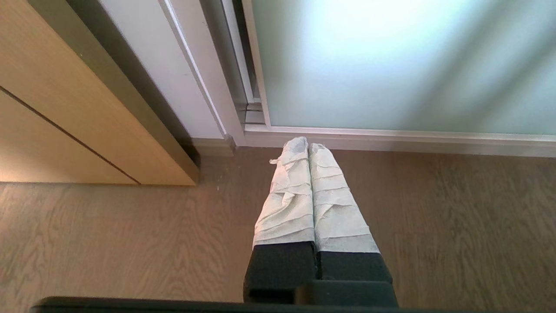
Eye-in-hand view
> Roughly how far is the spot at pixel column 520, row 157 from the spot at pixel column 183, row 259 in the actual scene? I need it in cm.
93.2
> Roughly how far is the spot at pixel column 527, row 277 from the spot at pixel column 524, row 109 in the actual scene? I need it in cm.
38.0
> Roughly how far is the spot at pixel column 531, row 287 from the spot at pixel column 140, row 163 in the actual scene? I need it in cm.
92.4
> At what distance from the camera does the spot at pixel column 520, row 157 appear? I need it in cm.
76.4
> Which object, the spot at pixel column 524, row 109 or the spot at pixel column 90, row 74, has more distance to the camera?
spot at pixel column 524, row 109
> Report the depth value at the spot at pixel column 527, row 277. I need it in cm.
63.2
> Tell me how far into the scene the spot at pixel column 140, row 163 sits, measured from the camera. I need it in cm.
64.0
